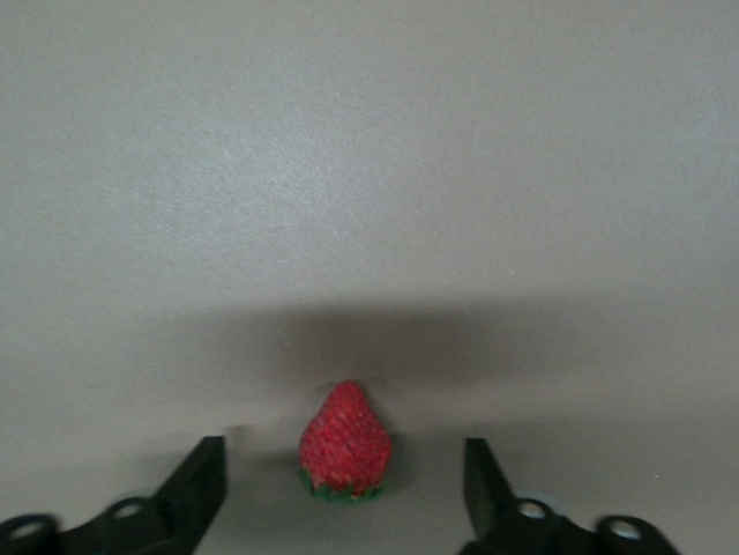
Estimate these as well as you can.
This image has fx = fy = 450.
Query: Who is nearer to the camera, the point at x=2, y=365 or the point at x=189, y=505?
Result: Closer: the point at x=189, y=505
Query: The point at x=694, y=479 is how far from the camera (millimetres)?
Result: 172 mm.
Query: Depth of the point at x=634, y=511 from the viewer (millimetres)?
Result: Roughly 171 mm.
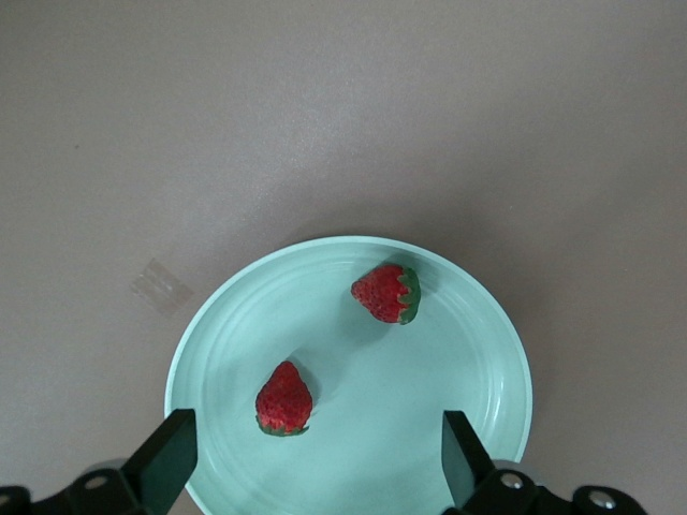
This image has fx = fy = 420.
Query: Who is nearer to the camera, the point at x=189, y=418 or the point at x=507, y=67?
Result: Closer: the point at x=189, y=418
Query: The point at x=578, y=141 is how far from the camera (millimetres)?
Result: 229 mm.
Query: Depth of the point at x=271, y=172 from the viewer (millimetres)?
Result: Roughly 224 mm.
